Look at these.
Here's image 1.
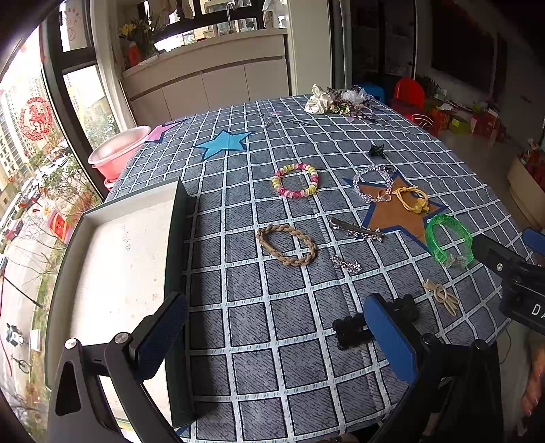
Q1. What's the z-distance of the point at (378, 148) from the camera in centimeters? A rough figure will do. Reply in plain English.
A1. Looking through the camera, the point at (378, 148) is about 30cm away.

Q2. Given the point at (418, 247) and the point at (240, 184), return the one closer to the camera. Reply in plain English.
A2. Of the point at (418, 247) and the point at (240, 184), the one in front from the camera's view is the point at (418, 247).

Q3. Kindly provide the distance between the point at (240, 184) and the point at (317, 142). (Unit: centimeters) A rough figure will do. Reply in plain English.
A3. A straight line from the point at (240, 184) to the point at (317, 142) would be 17cm long.

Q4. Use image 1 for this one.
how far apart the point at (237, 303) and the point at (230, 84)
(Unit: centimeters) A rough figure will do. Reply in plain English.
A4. The point at (237, 303) and the point at (230, 84) sit about 146cm from each other.

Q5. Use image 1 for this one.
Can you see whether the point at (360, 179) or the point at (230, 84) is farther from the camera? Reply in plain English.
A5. Depth comparison of the point at (360, 179) and the point at (230, 84): the farther is the point at (230, 84).

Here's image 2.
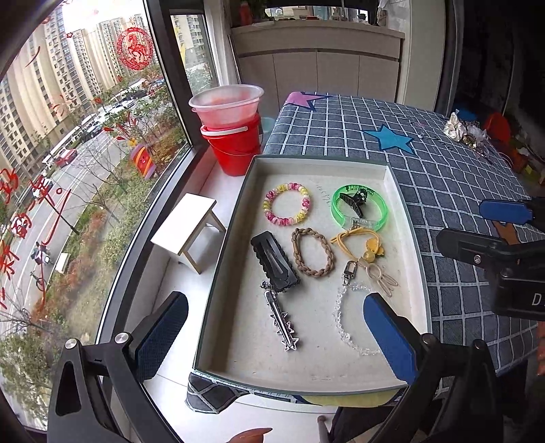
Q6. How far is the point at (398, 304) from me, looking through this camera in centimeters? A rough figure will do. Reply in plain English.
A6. The estimated depth of the point at (398, 304) from the camera is 19cm.

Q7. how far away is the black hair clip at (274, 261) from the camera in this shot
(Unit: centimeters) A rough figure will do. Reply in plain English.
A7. The range from the camera to the black hair clip at (274, 261) is 22cm.

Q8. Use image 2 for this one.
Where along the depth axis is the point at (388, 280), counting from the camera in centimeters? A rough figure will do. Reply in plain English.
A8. The point at (388, 280) sits 20cm from the camera.

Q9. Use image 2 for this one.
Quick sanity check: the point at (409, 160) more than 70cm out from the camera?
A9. no

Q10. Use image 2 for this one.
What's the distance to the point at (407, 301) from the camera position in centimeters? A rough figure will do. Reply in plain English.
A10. The estimated depth of the point at (407, 301) from the camera is 19cm.

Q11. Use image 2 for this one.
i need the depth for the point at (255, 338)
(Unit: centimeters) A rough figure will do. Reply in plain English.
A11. The point at (255, 338) sits 19cm from the camera.

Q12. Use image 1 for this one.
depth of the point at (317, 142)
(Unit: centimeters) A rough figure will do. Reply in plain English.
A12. The z-distance from the camera to the point at (317, 142) is 35cm.

